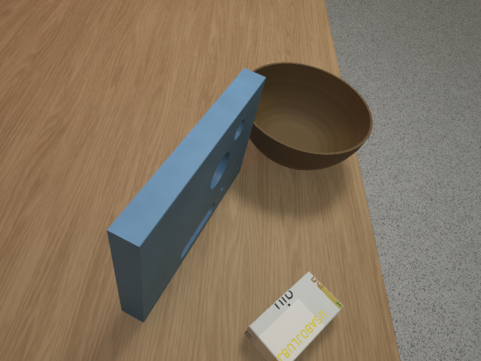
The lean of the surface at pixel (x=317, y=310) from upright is 90°.
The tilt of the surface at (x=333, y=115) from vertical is 33°.
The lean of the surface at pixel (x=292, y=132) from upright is 90°.
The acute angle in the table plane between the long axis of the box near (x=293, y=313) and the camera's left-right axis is 43°.
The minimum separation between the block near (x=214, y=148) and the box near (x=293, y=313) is 8 centimeters.
